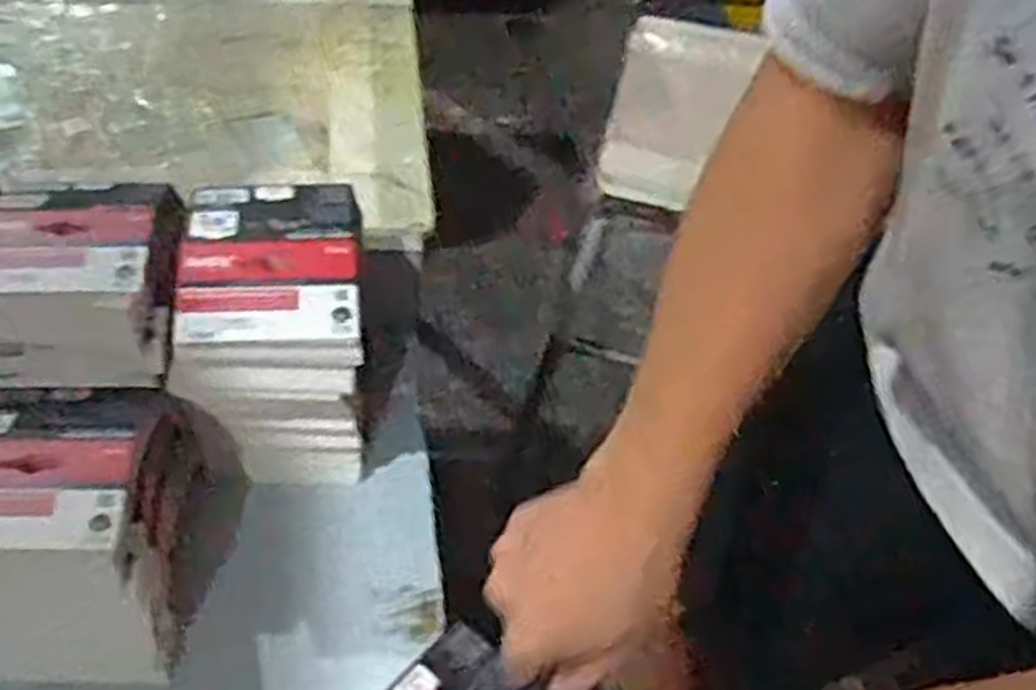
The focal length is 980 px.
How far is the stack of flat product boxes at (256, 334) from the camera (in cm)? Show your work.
Opposite edges: (267, 186), (267, 484)
Actual span ≈ 18.9 cm
Span in pixels = 484 − 186 = 298 px
Depth = focal length × actual span ÷ span in pixels = 980 × 18.9 ÷ 298 = 62.2 cm
